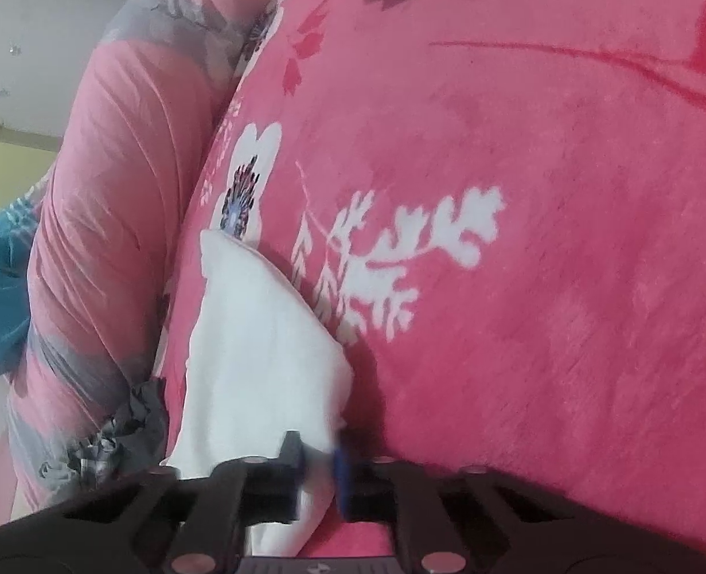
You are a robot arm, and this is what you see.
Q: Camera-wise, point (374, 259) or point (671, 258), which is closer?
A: Point (671, 258), by the look of it.
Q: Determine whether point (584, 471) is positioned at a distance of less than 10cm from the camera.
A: Yes
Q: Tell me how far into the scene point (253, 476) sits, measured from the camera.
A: It's roughly 8.6cm from the lens.
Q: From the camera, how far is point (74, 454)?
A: Its depth is about 60.8cm.
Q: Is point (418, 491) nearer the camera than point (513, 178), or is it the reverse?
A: That would be point (418, 491).
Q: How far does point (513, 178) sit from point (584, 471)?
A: Around 8.5cm, point to point.
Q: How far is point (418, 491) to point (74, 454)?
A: Close to 77.7cm.
